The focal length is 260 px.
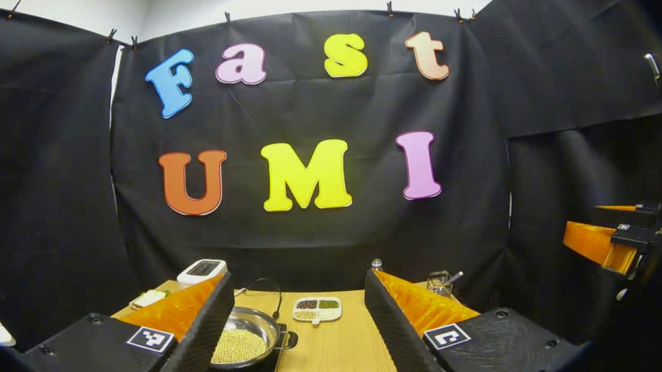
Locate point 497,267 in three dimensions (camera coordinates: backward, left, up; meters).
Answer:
(-0.977, -0.788, -0.444)

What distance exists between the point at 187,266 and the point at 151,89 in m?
0.962

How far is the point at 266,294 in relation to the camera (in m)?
0.911

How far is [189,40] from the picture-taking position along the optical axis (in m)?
0.934

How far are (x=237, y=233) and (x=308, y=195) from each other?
0.343 m

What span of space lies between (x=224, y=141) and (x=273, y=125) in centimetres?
22.1

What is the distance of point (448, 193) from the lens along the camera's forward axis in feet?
3.340

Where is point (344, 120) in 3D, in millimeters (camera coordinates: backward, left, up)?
(-1014, -59, 299)

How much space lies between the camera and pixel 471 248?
979 millimetres

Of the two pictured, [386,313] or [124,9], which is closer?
[386,313]

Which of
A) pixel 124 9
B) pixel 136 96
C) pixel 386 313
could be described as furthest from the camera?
pixel 124 9

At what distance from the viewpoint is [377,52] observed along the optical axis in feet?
3.256

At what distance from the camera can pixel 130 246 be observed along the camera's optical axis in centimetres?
93.6

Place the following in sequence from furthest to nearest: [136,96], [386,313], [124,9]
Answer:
[124,9] → [136,96] → [386,313]

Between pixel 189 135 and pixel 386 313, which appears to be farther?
pixel 189 135

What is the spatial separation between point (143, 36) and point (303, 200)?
1.408 m

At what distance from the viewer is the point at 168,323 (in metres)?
0.078

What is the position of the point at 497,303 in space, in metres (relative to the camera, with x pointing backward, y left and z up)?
(-0.940, -0.818, -0.660)

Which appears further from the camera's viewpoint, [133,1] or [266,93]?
[133,1]

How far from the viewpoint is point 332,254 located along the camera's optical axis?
40.55 inches

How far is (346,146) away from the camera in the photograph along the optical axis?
1019mm

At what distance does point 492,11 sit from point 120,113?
1973 millimetres

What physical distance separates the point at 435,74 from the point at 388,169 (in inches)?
21.57
